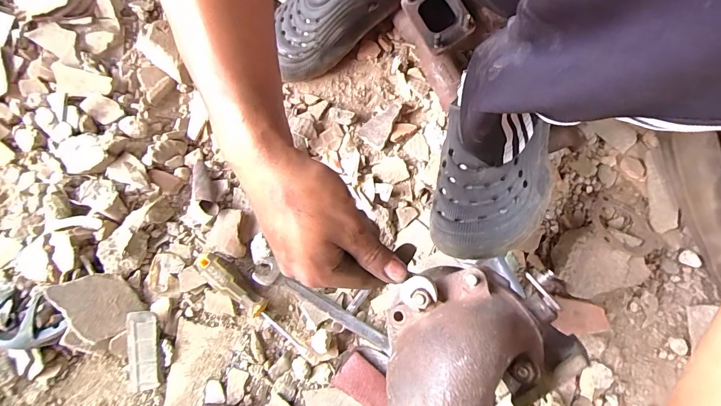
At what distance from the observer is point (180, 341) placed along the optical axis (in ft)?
1.377

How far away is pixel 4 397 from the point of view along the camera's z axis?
398 mm

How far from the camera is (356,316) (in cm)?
44.1

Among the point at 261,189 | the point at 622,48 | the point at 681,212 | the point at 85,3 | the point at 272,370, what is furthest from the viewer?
the point at 85,3

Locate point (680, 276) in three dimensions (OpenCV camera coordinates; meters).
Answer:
(0.408, 0.094, 0.467)

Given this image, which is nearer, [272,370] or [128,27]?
[272,370]

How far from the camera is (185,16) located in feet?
0.806

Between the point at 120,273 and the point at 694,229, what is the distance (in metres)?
0.709

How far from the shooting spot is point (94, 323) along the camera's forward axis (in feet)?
1.322

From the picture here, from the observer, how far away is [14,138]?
496 millimetres

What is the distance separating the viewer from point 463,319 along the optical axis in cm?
22.5

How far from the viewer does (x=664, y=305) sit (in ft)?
1.500

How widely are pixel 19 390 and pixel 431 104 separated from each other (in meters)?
0.603

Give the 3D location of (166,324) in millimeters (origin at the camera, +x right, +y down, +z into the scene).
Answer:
(-227, 142, 428)

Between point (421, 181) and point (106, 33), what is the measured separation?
0.511 metres

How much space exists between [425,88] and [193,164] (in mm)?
342

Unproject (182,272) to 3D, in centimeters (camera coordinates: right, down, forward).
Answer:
(-21.7, 8.5, 44.6)

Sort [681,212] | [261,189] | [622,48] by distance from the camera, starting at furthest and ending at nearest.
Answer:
[681,212]
[261,189]
[622,48]

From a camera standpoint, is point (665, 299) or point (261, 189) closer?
point (261, 189)

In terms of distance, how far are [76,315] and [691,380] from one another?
0.520m

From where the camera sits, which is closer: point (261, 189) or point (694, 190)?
point (261, 189)

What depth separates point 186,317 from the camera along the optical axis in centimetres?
42.9

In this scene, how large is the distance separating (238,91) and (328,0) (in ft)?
0.941
